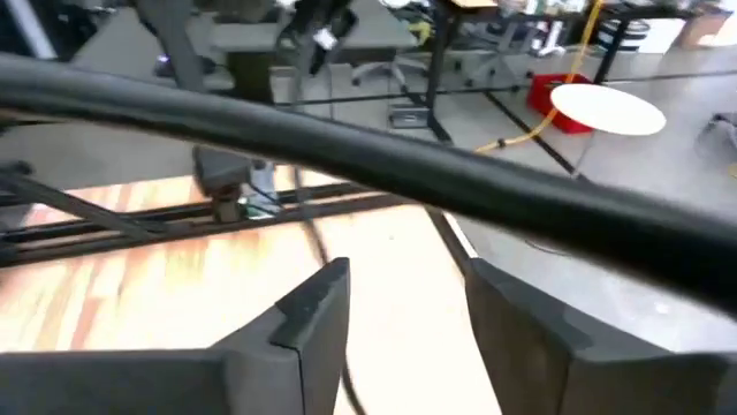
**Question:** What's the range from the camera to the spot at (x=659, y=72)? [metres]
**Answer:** Its depth is about 3.42 m.

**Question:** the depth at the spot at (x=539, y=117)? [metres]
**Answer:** That's 2.78 m.

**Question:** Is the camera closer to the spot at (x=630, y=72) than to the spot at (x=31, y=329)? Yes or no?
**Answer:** no

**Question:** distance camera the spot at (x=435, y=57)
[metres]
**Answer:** The depth is 2.45 m.

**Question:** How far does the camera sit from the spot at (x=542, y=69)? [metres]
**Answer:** 3.35 m from the camera.

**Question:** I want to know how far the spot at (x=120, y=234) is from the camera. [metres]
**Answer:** It's 0.62 m away.

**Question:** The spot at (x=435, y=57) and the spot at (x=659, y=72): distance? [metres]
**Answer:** About 2.46 m.

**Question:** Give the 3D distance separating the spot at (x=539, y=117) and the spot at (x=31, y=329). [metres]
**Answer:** roughly 2.97 m

